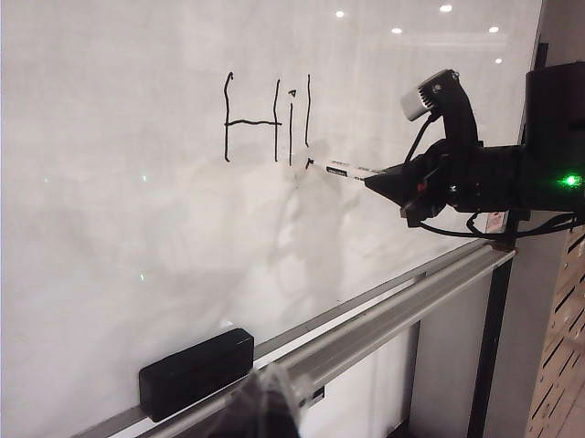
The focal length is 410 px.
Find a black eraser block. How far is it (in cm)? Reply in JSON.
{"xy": [177, 380], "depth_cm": 41.0}
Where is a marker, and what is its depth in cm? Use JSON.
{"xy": [338, 168], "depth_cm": 48.6}
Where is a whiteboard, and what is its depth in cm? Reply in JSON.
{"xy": [144, 244], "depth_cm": 37.6}
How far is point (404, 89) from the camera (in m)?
0.609
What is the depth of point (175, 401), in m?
0.414
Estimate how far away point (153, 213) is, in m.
0.374
